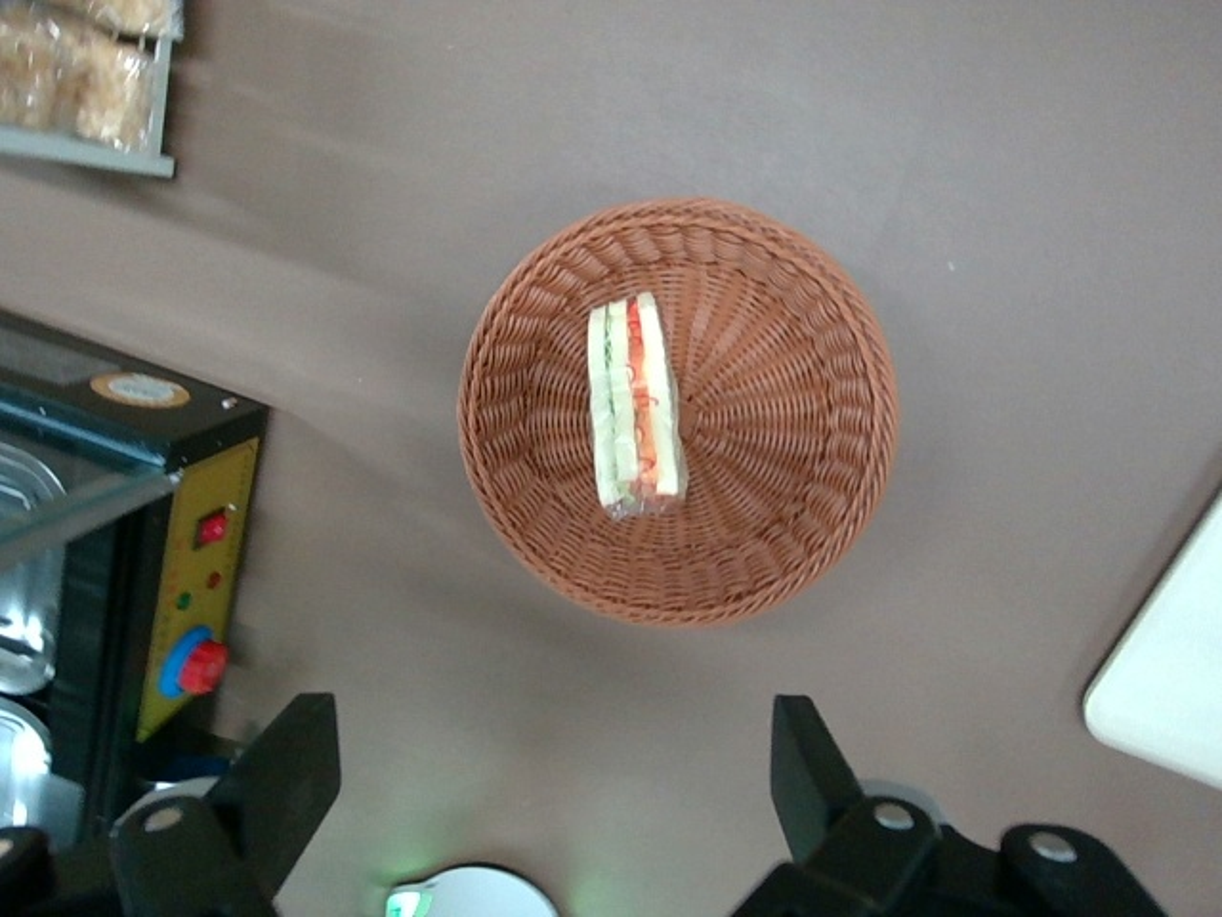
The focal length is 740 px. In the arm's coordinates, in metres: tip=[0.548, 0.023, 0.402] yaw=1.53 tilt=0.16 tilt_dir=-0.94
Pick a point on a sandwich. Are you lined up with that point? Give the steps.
Sandwich: at (632, 402)
Where the gripper would land: (652, 429)
Error right in the image: about -0.013 m
Error up in the image: about 0.014 m
Image right, in the arm's axes = (cos(yaw), sin(yaw)) = (cos(1.53), sin(1.53)) = (0.041, 0.999)
Image up, in the arm's axes = (-sin(yaw), cos(yaw)) = (-0.999, 0.041)
Move = error right * image right + error up * image up = -0.013 * (0.041, 0.999) + 0.014 * (-0.999, 0.041) = (-0.015, -0.012) m
Goal = tip + move = (0.548, 0.023) + (-0.015, -0.012) = (0.533, 0.011) m
Length of the move = sqrt((-0.015)^2 + (-0.012)^2) = 0.019 m
Lined up (within 0.02 m)? 0.019 < 0.02, so yes
